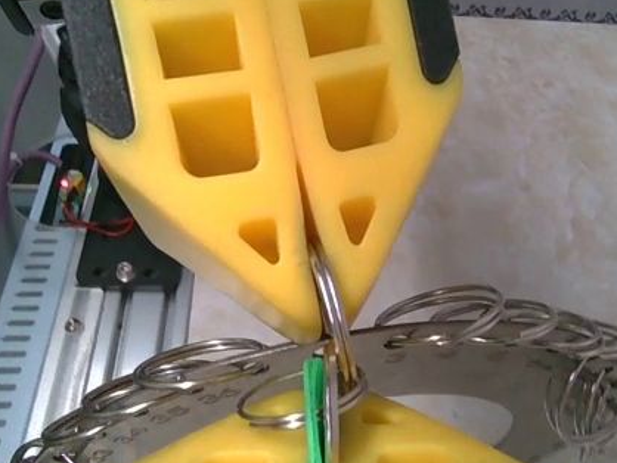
Q: Range to the green tag @ (x=319, y=410)?
A: 2.9 inches.
